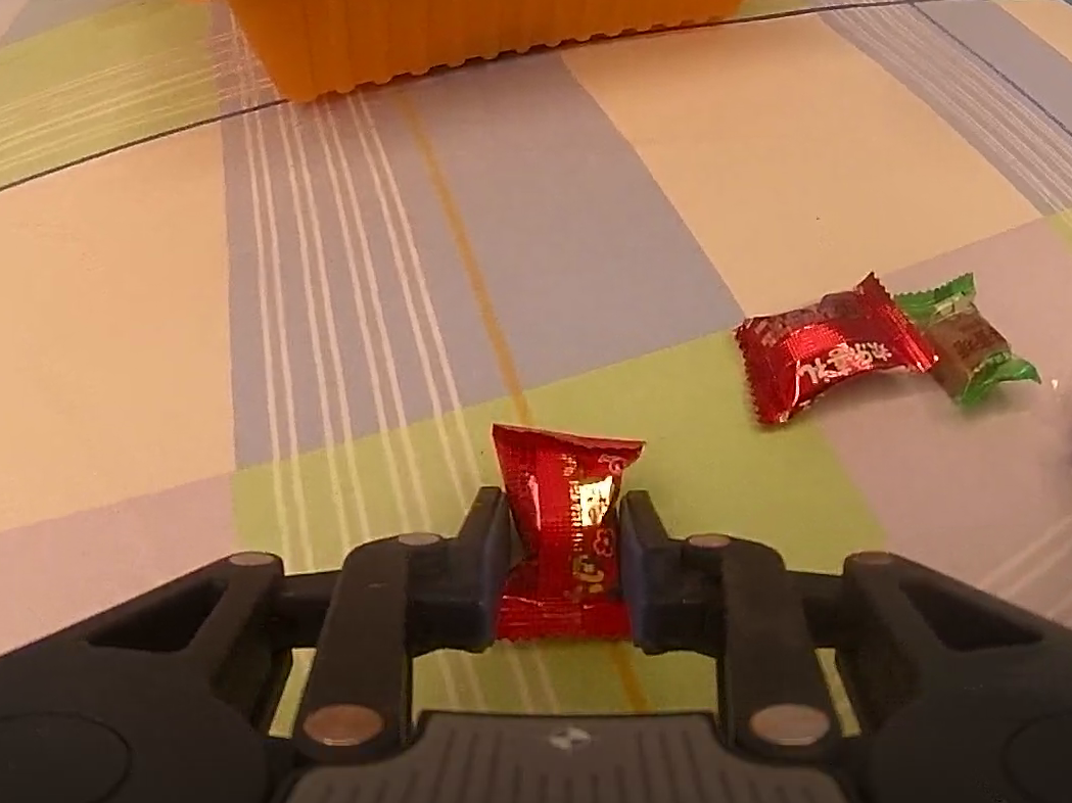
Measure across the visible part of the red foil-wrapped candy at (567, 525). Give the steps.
True size ≈ 4.3 cm
Edge pixels: (567, 433), (567, 640)
Size in pixels = 640 - 433 = 207 px
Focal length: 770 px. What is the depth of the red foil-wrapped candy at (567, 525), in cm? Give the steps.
Depth = focal length * true size / size in pixels = 770 * 4.3 / 207 = 16.0 cm
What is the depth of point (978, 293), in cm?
22.6
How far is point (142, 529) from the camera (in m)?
0.16
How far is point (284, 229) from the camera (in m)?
0.24
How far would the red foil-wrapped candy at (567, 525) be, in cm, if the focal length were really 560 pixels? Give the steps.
Depth = focal length * true size / size in pixels = 560 * 4.3 / 207 = 11.6 cm
